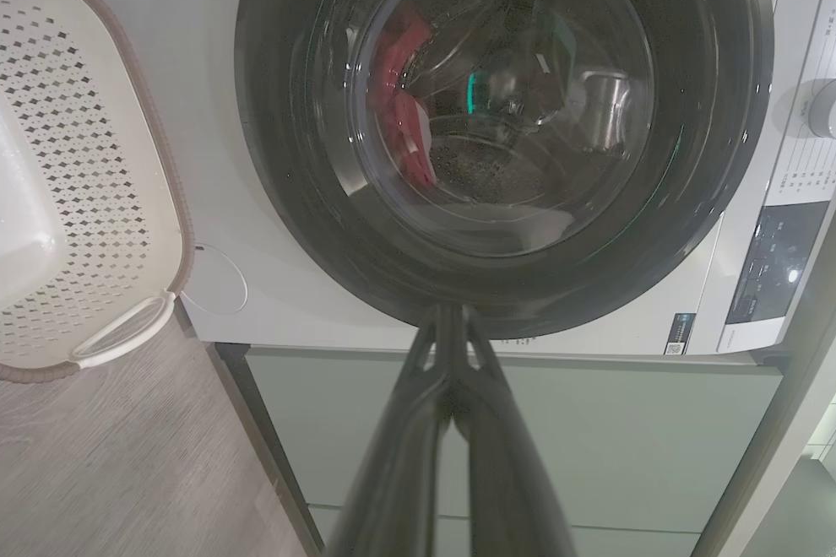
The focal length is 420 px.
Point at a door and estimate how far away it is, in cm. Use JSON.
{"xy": [708, 100], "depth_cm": 38.6}
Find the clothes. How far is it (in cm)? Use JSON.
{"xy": [400, 100], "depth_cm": 52.9}
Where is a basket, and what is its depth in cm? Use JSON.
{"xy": [49, 100], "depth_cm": 39.6}
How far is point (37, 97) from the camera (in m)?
0.392
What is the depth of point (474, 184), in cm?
53.7
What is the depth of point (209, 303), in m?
0.604
